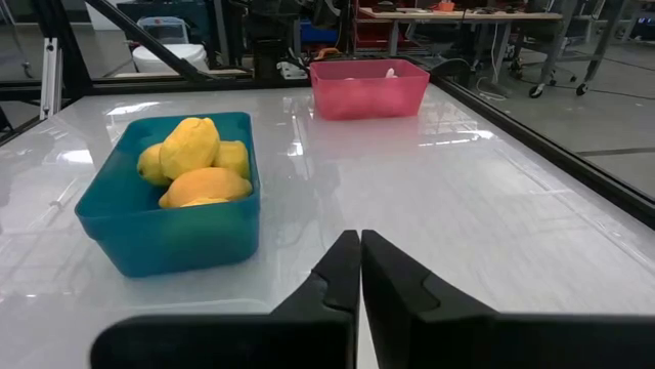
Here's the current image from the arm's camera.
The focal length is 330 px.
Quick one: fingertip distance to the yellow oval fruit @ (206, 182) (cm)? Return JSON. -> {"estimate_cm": 21.5}
